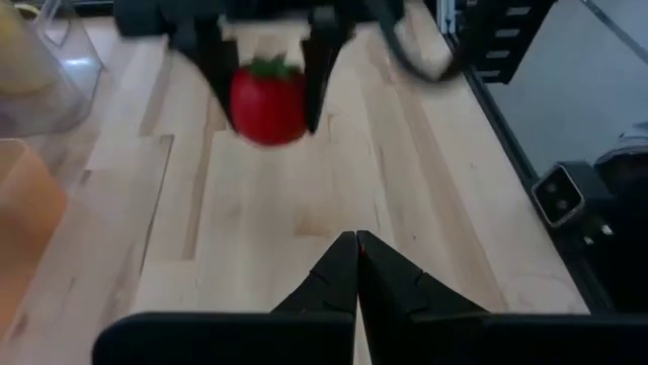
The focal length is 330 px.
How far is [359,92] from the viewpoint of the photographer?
41.2 cm

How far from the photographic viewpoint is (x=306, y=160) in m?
0.35

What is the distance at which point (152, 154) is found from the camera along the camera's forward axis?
1.166ft

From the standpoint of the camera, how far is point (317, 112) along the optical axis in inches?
9.21

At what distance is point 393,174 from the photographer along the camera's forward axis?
13.21 inches

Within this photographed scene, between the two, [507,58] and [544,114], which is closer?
[507,58]

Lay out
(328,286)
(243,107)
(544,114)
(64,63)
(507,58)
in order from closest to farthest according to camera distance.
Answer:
(328,286) < (243,107) < (64,63) < (507,58) < (544,114)

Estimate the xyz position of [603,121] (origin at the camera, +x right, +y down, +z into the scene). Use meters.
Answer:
(1.365, -0.315, 1.596)

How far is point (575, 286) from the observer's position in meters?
0.27

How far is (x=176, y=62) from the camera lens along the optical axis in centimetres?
45.2

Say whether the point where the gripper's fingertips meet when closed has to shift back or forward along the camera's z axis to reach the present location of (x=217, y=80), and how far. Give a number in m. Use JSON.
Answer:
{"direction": "forward", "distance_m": 0.124}

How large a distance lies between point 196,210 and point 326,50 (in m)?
0.20

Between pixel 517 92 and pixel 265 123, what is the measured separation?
1.88 meters

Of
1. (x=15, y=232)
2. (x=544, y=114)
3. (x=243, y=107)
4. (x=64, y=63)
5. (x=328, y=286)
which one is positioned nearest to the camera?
(x=328, y=286)

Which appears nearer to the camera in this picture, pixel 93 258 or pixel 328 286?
pixel 328 286

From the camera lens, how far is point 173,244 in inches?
11.52

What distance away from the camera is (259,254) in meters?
0.29

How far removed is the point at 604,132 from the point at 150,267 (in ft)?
6.49

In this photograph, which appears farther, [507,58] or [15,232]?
[507,58]

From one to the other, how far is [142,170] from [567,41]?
2.53 meters

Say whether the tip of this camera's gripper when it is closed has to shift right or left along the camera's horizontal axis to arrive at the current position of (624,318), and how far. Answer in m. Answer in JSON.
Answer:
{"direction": "right", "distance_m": 0.022}

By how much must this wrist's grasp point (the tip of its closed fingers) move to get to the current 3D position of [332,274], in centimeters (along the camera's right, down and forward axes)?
(-0.9, 0.1, -3.6)

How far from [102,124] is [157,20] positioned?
0.24m

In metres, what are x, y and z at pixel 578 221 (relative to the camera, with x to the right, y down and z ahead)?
(0.207, 0.030, 0.267)

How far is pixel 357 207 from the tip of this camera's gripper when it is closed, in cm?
20.5

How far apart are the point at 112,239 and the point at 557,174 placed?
39.8 cm

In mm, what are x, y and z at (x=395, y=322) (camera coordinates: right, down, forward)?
(14, 28, 66)
